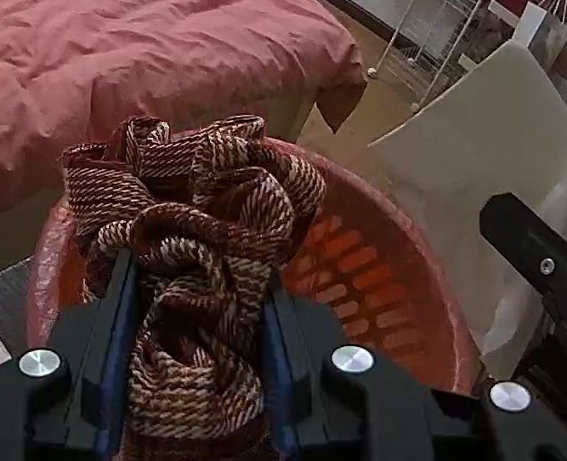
Between the spot at pixel (148, 446) and the spot at pixel (198, 21), the one lying at greater depth is the spot at pixel (198, 21).
When the spot at pixel (21, 166) and the spot at pixel (368, 339) are compared by camera distance, the farther is the spot at pixel (21, 166).
Along the camera's viewing axis, the spot at pixel (479, 75) is 6.8 inches out.
The scene depth at the spot at pixel (98, 372) is 3.0 inches.
In camera coordinates, the spot at pixel (463, 243) has a depth of 7.6 inches.
